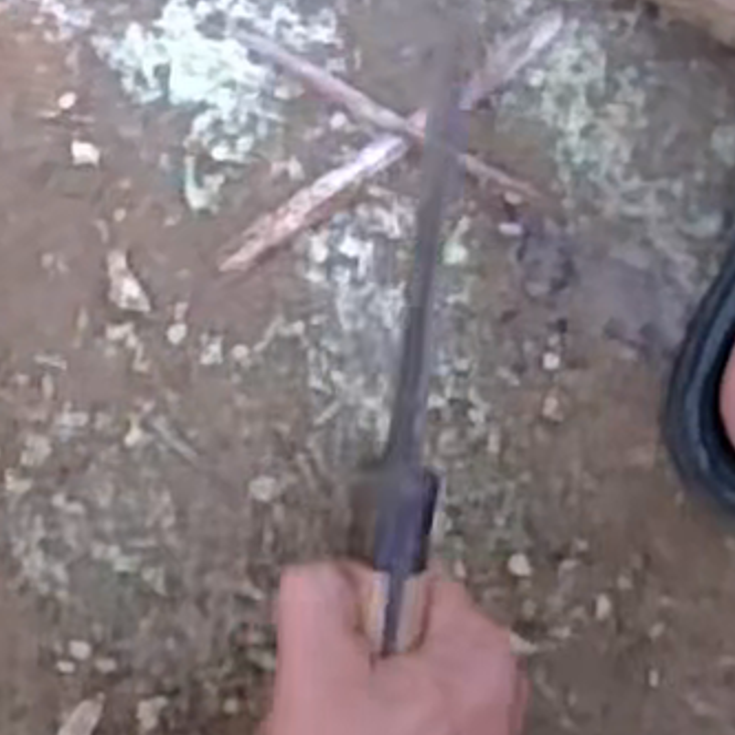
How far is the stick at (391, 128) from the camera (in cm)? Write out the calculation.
Edges: (249, 55), (565, 25)
True span ≈ 12.9 cm
Span in the image = √((565 - 249)² + (55 - 25)²) = 317 px
Focal length ≈ 1720 px
Depth = focal length × true span / span in the image = 1720 × 12.9 / 317 = 70.0 cm
